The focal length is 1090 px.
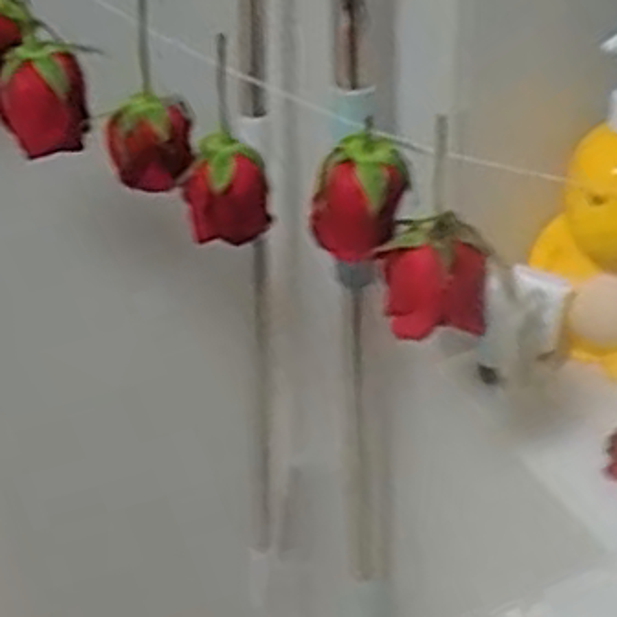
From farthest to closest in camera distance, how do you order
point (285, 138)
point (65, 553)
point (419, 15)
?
1. point (65, 553)
2. point (285, 138)
3. point (419, 15)

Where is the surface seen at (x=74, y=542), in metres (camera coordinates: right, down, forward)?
(-0.237, 0.237, 1.109)

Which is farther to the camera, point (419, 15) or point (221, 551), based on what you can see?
point (221, 551)

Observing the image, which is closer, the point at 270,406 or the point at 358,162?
the point at 358,162

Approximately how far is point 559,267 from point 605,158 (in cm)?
8.3

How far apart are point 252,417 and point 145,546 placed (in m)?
0.197

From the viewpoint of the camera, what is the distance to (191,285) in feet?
3.113

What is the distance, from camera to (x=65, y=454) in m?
1.068

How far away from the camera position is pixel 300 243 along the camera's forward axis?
871mm

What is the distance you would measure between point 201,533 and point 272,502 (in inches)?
3.80

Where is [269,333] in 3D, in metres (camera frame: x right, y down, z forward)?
(-0.035, 0.022, 0.961)

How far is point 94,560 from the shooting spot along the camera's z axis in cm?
111.5

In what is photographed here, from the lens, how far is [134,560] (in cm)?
111.1

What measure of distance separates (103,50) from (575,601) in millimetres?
338

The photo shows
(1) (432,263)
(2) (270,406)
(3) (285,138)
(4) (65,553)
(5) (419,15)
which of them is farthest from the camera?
(4) (65,553)

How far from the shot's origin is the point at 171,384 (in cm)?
102.4

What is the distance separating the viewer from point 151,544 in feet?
3.641

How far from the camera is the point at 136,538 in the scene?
43.53 inches

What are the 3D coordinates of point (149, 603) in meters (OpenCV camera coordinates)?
(-0.163, 0.302, 1.121)

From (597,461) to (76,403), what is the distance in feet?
1.867

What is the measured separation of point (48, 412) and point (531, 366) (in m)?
0.543

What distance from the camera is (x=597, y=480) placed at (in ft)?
2.035

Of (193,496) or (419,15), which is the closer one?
(419,15)
